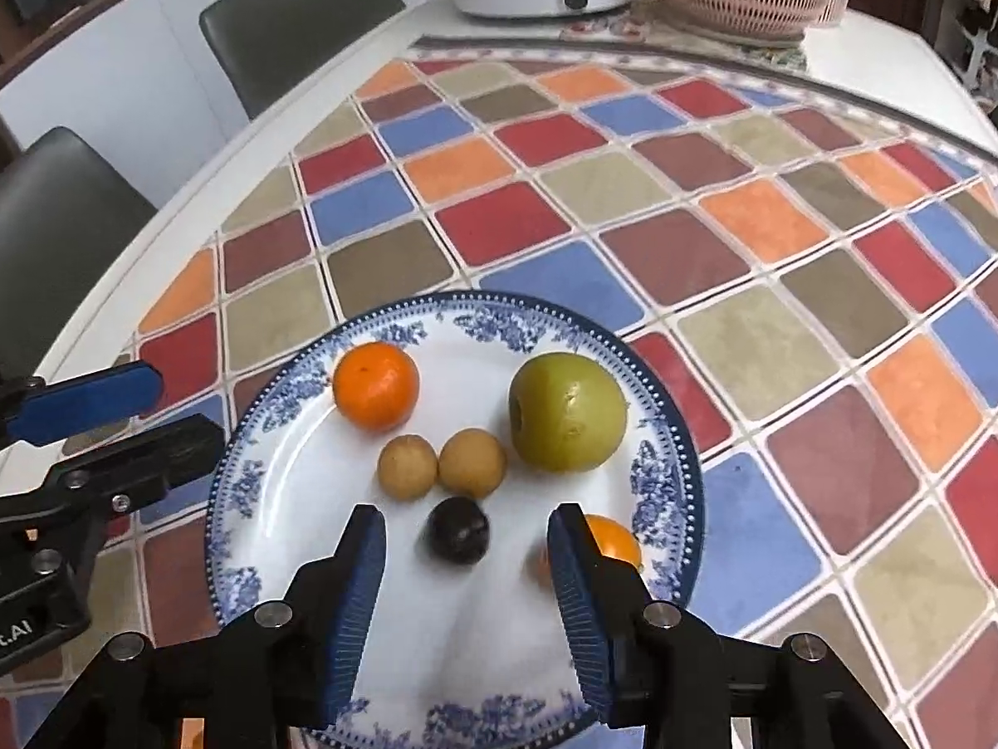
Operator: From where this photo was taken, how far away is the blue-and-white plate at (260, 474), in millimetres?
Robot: 230 millimetres
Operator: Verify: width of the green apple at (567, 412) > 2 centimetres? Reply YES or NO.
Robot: YES
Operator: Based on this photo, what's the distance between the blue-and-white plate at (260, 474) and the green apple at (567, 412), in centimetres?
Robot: 14.8 centimetres
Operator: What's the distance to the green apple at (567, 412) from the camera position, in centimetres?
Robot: 18.0 centimetres
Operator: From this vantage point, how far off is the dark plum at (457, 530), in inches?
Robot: 7.3 inches
